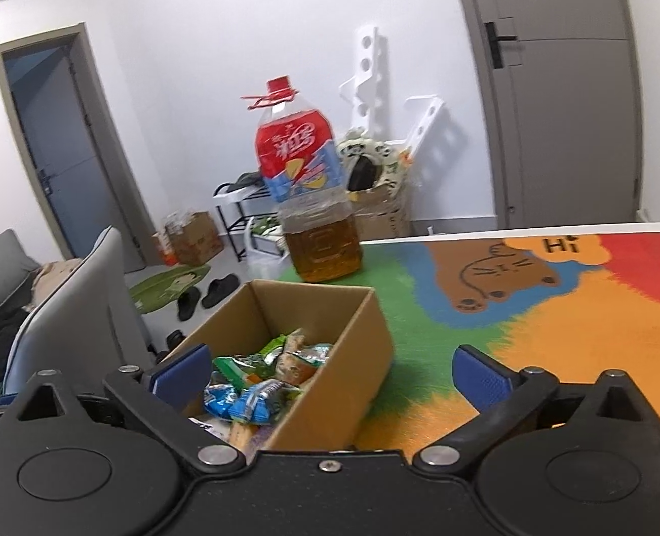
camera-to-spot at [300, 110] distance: 0.46 m.
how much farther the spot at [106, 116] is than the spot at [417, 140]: 0.51 m.
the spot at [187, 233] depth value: 2.46 m.
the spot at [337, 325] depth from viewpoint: 0.37 m.
